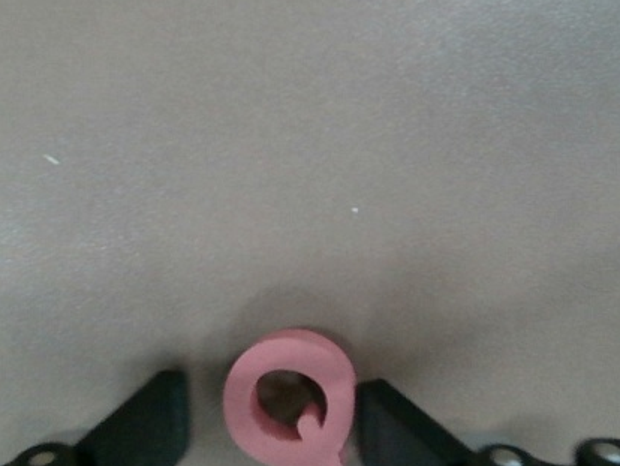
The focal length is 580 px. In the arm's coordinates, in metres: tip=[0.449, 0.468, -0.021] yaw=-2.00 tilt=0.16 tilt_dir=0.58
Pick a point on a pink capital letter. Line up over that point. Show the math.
Pink capital letter: at (291, 405)
Going straight down, the gripper lands at: (275, 388)
Error right in the image ~ 0.007 m
Error up in the image ~ 0.002 m
Image right, in the arm's axes = (cos(yaw), sin(yaw)) = (cos(-2.00), sin(-2.00)) = (-0.416, -0.909)
Image up, in the arm's axes = (-sin(yaw), cos(yaw)) = (0.909, -0.416)
Move = error right * image right + error up * image up = 0.007 * (-0.416, -0.909) + 0.002 * (0.909, -0.416) = (-0.001, -0.007) m
New position = tip + move = (0.449, 0.468) + (-0.001, -0.007) = (0.448, 0.461) m
Distance to move = sqrt((-0.001)**2 + (-0.007)**2) = 0.007 m
Already lined up (within 0.02 m)? 0.007 < 0.02, so yes
